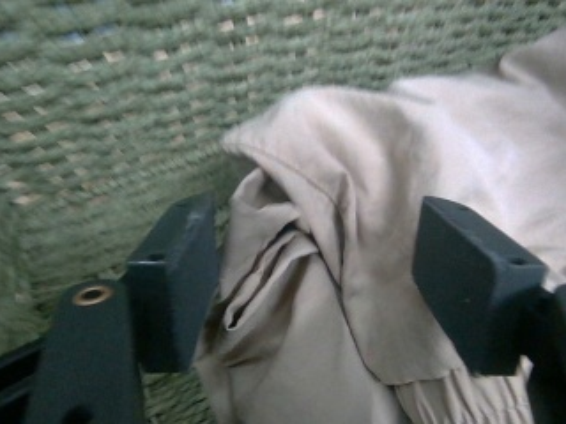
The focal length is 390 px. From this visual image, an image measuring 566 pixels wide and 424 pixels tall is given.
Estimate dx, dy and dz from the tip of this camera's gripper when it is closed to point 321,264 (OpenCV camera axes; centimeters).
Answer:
(0.3, 0.9, 0.9)

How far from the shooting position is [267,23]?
0.464 ft

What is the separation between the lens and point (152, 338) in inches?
2.88

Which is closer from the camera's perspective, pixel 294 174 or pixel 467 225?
pixel 467 225

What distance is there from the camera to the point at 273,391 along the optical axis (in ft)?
0.345

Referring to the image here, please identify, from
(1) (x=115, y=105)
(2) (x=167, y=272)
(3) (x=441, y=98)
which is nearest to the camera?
(2) (x=167, y=272)

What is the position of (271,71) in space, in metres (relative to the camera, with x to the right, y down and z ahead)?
(-0.005, -0.059, 0.162)

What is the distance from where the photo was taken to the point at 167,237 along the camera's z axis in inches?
3.13

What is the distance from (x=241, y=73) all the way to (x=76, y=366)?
5.03 inches

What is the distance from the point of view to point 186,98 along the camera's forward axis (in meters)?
0.151

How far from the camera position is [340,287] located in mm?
121

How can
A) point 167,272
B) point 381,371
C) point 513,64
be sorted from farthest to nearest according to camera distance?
point 513,64, point 381,371, point 167,272

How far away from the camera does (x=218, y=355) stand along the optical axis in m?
0.102

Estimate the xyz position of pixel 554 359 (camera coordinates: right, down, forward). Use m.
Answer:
(0.043, 0.024, 0.061)

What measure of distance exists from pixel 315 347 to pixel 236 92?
10.7 centimetres

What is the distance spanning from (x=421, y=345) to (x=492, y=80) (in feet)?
0.484

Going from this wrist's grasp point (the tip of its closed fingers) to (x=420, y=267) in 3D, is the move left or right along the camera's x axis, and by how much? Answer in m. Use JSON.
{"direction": "right", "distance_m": 0.023}

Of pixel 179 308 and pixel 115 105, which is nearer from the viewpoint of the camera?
pixel 179 308

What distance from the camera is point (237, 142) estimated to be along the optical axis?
11.9cm

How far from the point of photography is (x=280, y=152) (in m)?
0.116

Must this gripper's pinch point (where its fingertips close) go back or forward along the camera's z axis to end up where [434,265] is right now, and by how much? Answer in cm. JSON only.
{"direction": "back", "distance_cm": 2.8}

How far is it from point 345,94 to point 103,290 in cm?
9.9

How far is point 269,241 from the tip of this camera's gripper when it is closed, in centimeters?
1.3

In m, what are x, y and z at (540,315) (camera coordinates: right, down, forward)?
(0.044, 0.018, 0.066)

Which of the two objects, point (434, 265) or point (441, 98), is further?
point (441, 98)

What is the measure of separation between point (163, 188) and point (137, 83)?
0.052 meters

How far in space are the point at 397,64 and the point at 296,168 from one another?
0.381 ft
